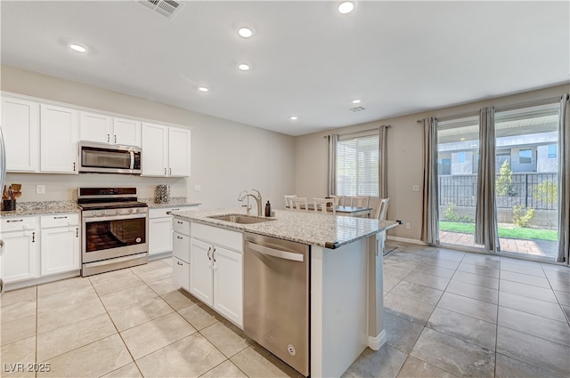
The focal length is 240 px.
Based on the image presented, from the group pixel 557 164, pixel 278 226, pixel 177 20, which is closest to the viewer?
pixel 278 226

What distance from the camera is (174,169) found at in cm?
436

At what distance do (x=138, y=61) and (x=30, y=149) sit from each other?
5.78 ft

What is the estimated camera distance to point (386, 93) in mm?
4000

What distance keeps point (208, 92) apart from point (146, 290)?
300 centimetres

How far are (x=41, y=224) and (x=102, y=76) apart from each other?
2085 millimetres

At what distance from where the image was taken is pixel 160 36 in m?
2.49

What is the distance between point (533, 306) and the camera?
247 cm

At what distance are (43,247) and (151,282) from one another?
53.3 inches

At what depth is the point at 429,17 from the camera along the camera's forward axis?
7.27 feet

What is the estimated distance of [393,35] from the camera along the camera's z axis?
247 cm

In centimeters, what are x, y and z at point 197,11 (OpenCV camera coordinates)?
(-78, -158, 215)

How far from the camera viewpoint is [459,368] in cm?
163

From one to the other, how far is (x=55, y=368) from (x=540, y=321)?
390cm

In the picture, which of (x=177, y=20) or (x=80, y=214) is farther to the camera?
(x=80, y=214)

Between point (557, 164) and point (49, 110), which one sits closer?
point (49, 110)

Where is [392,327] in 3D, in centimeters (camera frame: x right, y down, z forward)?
(94, 121, 211)

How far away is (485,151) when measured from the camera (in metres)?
4.21

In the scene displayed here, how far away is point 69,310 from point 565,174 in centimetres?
657

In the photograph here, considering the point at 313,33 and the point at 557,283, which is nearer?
the point at 313,33

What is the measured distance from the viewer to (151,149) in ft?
13.4

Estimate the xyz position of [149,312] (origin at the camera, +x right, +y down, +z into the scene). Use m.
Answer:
(-1.30, 1.19, 2.32)

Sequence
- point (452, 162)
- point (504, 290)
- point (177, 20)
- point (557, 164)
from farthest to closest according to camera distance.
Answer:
point (452, 162) → point (557, 164) → point (504, 290) → point (177, 20)
